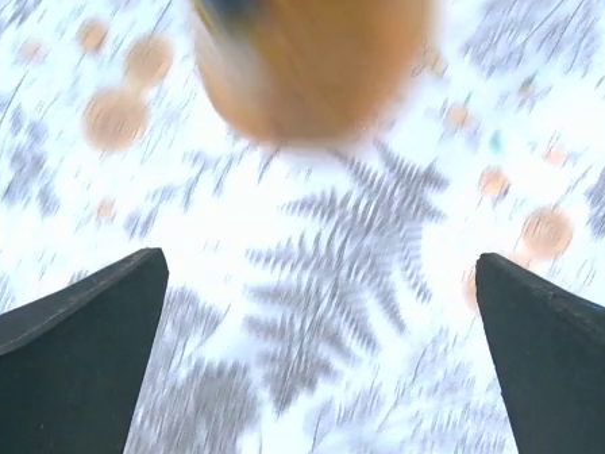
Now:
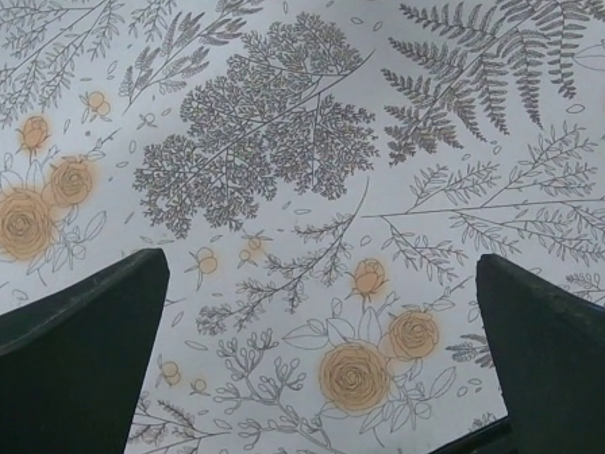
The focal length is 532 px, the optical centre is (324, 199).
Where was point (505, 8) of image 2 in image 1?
[345, 228]
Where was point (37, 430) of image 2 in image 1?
on the gripper
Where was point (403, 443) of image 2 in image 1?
out of view
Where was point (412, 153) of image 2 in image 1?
[297, 394]
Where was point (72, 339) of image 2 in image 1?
on the gripper
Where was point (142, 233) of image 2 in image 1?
out of view
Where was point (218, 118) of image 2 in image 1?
hidden
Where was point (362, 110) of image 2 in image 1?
[236, 363]
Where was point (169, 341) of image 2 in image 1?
out of view
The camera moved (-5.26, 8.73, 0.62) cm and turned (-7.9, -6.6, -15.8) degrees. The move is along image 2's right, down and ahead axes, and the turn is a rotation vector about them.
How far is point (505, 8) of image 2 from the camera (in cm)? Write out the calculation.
In image 1: (345, 228)
Lens distortion: small
With the camera's turn undone = (345, 228) rotated by (7.9, 6.6, 15.8) degrees = (408, 168)
Parallax in y = 168 - 8 = 160 px
Pixels from centre = 168 - 199 = -31 px
Depth = (focal length * move down - pixels from centre * move ahead) / parallax = (532 * 8.73 - (-31) * 0.62) / 160 = (4644.36 - (-19.22)) / 160 = 4663.58 / 160 = 29.1 cm
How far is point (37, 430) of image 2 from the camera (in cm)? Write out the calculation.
In image 1: it moves with the camera, so can't triangulate
Depth by eye: about 8.5 cm
